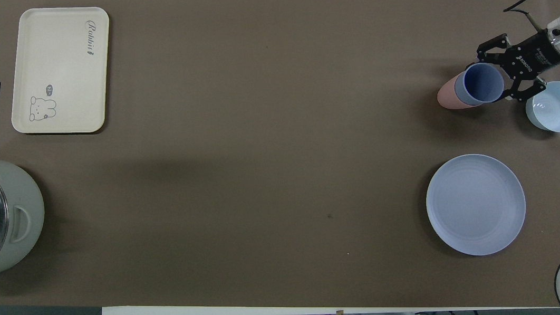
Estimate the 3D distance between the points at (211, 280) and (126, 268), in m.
0.194
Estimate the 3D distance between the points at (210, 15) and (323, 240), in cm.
60.0
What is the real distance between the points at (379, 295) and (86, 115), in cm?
79.2
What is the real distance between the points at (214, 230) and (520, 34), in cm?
87.7
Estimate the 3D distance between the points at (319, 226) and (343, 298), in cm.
16.7
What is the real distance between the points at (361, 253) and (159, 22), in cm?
72.8
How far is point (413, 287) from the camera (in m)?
0.816
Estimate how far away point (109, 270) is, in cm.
81.6
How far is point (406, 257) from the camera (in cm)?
81.9
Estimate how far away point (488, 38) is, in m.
0.880
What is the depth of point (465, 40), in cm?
88.1
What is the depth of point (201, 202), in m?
0.840
